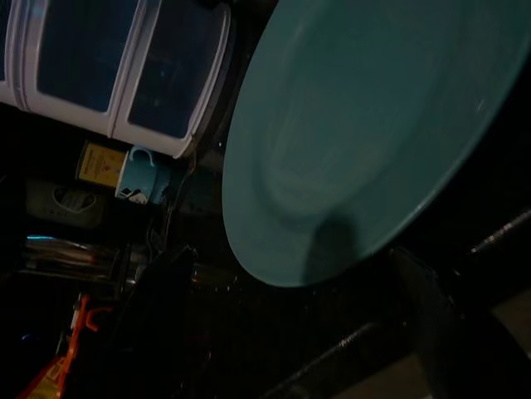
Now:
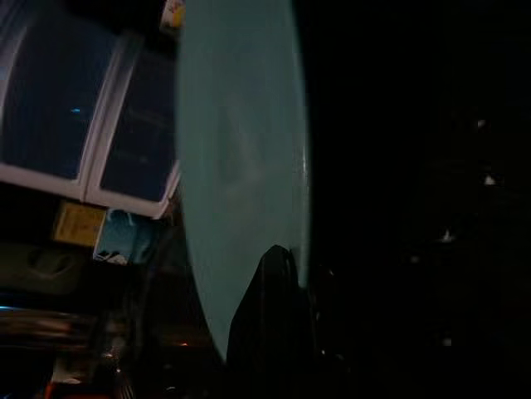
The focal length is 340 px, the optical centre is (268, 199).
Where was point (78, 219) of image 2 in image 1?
[100, 160]
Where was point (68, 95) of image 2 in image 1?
[98, 29]
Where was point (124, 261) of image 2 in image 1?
[145, 200]
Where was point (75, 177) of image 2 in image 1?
[105, 110]
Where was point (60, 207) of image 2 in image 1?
[83, 148]
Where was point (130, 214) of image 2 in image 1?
[151, 155]
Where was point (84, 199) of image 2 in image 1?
[111, 133]
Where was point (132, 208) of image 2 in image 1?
[155, 144]
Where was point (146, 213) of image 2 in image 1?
[168, 151]
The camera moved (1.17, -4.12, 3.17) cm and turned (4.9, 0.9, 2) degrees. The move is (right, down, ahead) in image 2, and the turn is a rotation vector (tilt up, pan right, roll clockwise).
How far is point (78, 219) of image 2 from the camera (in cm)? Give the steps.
In image 1: (100, 160)
Lens distortion: small
Corrected for the turn = (100, 160) rotated by (-4.9, -0.9, -2) degrees = (93, 195)
Disparity in y = 195 − 219 = -24 px
Pixels from centre = 195 − 199 = -4 px
Depth = (focal length × move down − pixels from centre × move ahead) ÷ disparity = (340 × (-4.12) − (-4) × 3.17) ÷ (-24) = (-1400.8 − (-12.68)) ÷ (-24) = -1388.12 ÷ (-24) = 57.8 cm
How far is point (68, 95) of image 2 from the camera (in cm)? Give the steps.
In image 1: (98, 29)
Lens distortion: small
Corrected for the turn = (98, 29) rotated by (-4.9, -0.9, -2) degrees = (93, 69)
Disparity in y = 69 − 95 = -26 px
Pixels from centre = 69 − 199 = -130 px
Depth = (focal length × move down − pixels from centre × move ahead) ÷ disparity = (340 × (-4.12) − (-130) × 3.17) ÷ (-26) = (-1400.8 − (-412.1)) ÷ (-26) = -988.7 ÷ (-26) = 38.0 cm
